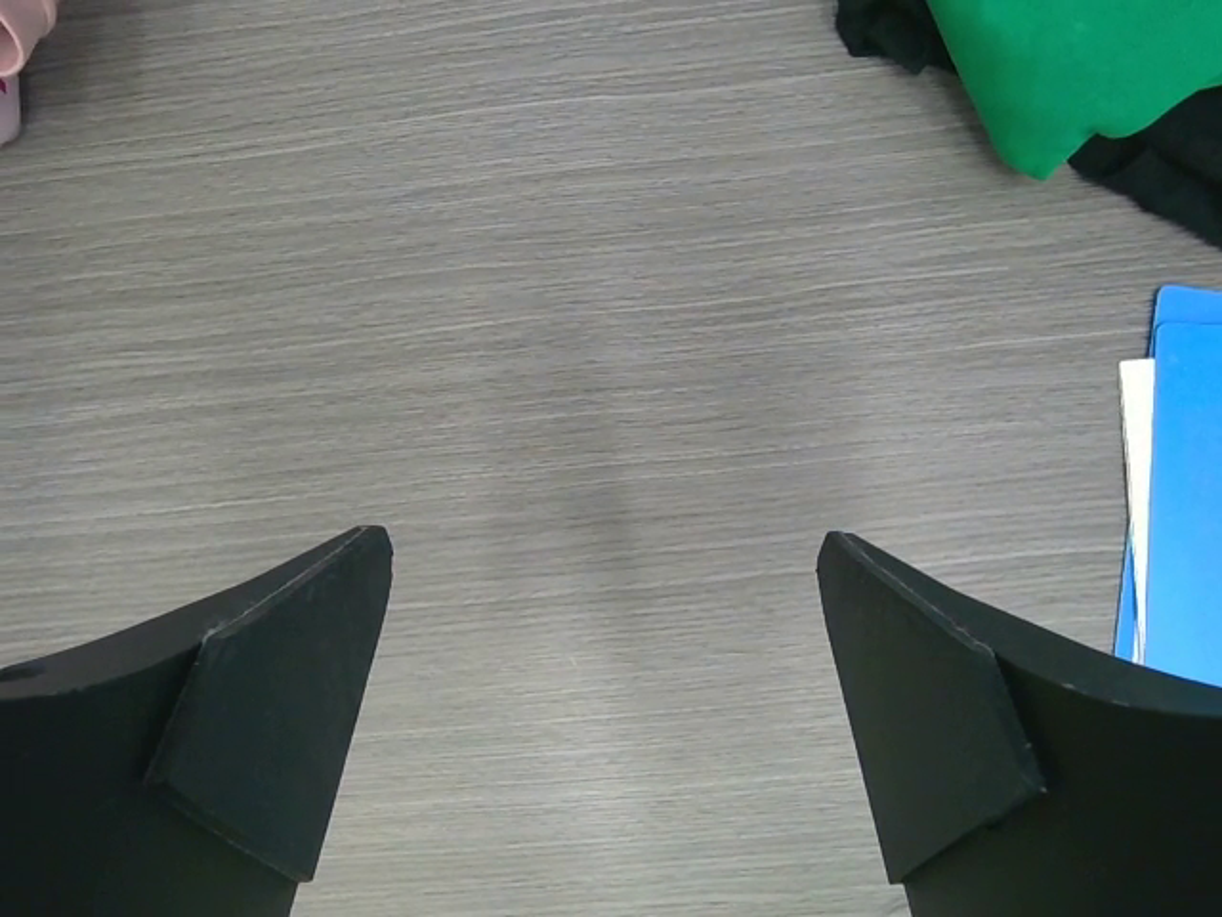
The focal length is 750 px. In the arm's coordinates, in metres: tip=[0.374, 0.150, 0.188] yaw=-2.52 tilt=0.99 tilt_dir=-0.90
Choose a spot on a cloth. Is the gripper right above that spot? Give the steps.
Cloth: pixel (1165, 167)
Where the gripper would land: (637, 545)
Gap right in the image ≈ 0.217 m
Gap up in the image ≈ 0.153 m
Image right, in the arm's axes = (cos(yaw), sin(yaw)) = (cos(-2.52), sin(-2.52)) = (-0.813, -0.582)
Image up, in the arm's axes = (-sin(yaw), cos(yaw)) = (0.582, -0.813)
Move = gap right × image right + gap up × image up = 0.217 × (-0.813, -0.582) + 0.153 × (0.582, -0.813) = (-0.087, -0.251) m
Goal = tip + move = (0.374, 0.150) + (-0.087, -0.251) = (0.287, -0.101) m
Length of the move = √((-0.087)² + (-0.251)²) = 0.266 m
Lined up (within 0.02 m)? 0.266 ≥ 0.02, so no
